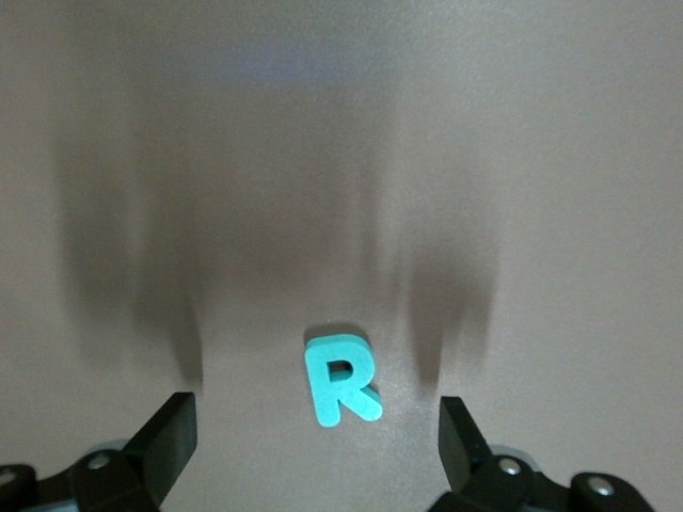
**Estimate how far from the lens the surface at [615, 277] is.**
15.3 cm.

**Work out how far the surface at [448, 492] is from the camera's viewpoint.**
Approximately 8.8 cm.

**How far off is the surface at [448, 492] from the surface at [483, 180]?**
Looks like 10.1 cm.

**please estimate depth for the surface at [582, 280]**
The camera is 15.3 cm from the surface at [582, 280].

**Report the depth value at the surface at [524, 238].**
The surface at [524, 238] sits about 15.0 cm away.

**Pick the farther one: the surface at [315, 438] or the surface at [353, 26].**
The surface at [315, 438] is deeper.

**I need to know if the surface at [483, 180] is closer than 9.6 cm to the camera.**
no

